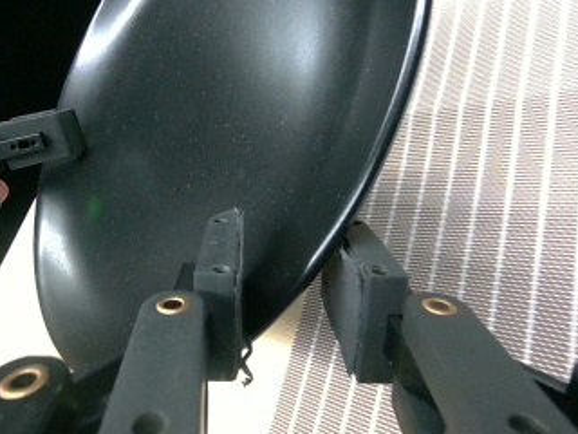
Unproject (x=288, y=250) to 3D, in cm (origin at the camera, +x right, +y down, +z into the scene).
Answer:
(0.0, 0.8, 9.2)

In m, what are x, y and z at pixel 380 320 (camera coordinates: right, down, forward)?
(0.017, 0.019, 0.075)

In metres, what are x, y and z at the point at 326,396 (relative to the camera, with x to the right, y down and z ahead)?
(0.017, 0.086, 0.190)

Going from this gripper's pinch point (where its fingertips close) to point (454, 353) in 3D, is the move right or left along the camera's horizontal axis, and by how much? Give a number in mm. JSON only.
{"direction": "right", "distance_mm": 27}

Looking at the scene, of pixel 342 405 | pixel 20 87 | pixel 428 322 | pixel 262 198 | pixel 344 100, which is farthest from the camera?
pixel 20 87

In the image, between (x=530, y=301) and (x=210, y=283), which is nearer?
(x=210, y=283)

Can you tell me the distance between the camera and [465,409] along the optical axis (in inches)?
2.01

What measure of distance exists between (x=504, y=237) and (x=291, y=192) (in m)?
0.119

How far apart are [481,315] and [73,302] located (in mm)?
175

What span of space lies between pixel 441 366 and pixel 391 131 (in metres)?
0.043

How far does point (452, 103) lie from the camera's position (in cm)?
22.2

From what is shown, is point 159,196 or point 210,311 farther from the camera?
point 159,196

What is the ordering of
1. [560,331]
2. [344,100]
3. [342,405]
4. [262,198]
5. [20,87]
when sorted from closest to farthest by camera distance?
[344,100]
[262,198]
[560,331]
[342,405]
[20,87]

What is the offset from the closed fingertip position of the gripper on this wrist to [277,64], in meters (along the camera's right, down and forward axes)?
(-0.002, -0.061, 0.022)

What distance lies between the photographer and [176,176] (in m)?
0.167

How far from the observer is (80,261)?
17.5 centimetres

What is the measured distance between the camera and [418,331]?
2.60 inches

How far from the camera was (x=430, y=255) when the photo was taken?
19.3 centimetres

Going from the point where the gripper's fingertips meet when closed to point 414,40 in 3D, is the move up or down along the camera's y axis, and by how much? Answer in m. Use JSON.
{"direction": "up", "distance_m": 0.043}

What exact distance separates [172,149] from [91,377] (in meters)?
0.128

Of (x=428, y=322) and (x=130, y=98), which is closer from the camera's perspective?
(x=428, y=322)

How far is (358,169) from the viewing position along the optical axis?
81mm

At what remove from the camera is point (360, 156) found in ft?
0.269

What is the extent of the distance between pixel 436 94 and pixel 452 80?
0.036ft

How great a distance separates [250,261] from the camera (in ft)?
0.341

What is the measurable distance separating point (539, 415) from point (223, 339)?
0.161 ft

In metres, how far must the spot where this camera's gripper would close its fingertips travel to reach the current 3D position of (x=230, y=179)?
0.039
